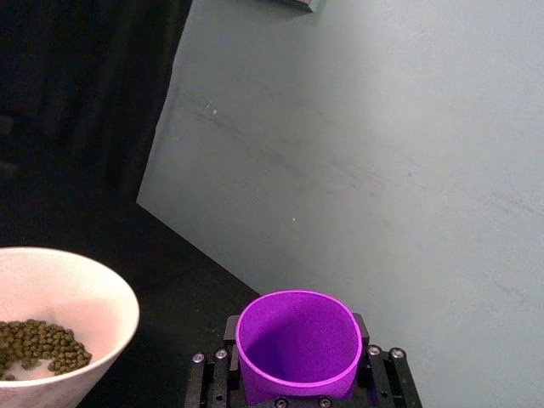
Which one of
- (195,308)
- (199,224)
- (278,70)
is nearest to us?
(195,308)

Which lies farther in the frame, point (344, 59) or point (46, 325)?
point (344, 59)

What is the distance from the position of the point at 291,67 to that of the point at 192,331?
2.051 feet

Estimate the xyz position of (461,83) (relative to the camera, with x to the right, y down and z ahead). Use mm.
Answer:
(359, -229, 628)

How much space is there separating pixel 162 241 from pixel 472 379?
64.9 cm

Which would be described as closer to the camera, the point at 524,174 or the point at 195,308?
the point at 195,308

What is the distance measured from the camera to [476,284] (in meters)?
0.64

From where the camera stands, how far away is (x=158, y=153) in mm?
971

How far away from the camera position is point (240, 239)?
86.6 centimetres

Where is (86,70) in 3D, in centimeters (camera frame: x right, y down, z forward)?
(-45.0, -32.5, 80.6)

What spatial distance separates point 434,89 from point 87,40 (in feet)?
2.56

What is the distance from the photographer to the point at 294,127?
2.561 feet

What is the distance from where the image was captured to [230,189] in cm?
86.9

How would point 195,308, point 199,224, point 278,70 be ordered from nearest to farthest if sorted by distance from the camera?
point 195,308
point 278,70
point 199,224

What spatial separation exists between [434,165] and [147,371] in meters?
0.61

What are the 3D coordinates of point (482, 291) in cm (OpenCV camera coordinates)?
(40.4, 16.7, 63.6)

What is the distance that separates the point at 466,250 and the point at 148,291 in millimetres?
577

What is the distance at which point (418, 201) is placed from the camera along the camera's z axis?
0.67 metres

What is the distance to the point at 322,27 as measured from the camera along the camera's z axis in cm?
73.9

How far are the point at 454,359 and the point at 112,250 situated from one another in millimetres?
668

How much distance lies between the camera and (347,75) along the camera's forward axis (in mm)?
721

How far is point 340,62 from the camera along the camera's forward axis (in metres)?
0.73

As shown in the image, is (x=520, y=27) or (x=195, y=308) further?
(x=520, y=27)
